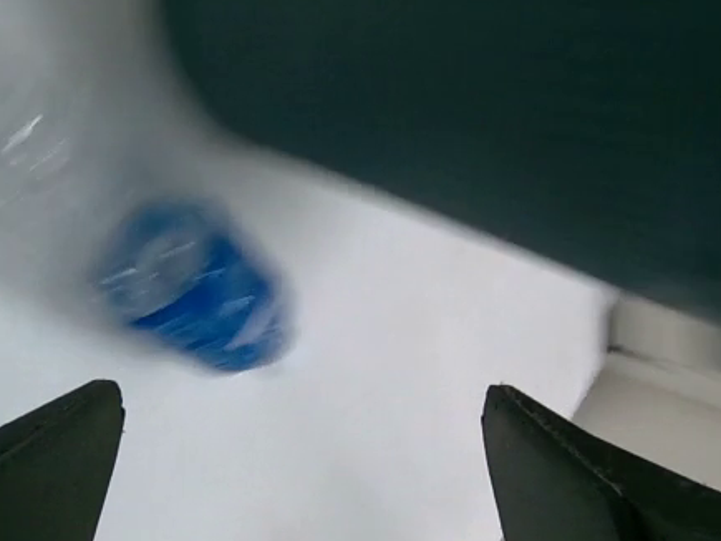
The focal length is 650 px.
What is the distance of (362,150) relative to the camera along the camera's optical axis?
238 mm

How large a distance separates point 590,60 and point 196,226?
0.153m

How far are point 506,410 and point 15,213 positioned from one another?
197mm

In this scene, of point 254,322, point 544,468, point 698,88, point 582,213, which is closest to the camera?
point 544,468

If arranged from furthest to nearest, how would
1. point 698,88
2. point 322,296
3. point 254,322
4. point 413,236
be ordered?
point 413,236 → point 322,296 → point 254,322 → point 698,88

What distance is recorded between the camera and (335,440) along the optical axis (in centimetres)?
46.2

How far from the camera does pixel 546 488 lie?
4.11 inches

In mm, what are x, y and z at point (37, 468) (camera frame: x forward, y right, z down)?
(104, -54, 33)

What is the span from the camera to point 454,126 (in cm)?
19.7

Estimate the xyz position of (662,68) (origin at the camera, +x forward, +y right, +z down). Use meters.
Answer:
(0.145, 0.064, -0.043)

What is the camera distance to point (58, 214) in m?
0.250

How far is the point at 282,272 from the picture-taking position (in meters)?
0.364

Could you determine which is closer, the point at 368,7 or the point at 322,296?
the point at 368,7

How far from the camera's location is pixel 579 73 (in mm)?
160

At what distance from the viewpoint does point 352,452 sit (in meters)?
0.487

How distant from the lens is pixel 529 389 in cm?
76.0

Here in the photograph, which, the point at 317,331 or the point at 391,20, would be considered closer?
the point at 391,20

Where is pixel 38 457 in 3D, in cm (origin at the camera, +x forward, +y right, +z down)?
(10.4, -5.4, 3.1)

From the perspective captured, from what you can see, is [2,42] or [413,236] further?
[413,236]

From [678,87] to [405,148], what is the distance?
3.61 inches

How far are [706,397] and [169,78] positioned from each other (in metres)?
0.994

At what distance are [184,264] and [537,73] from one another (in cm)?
14.2

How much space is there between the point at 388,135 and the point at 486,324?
40.9 centimetres
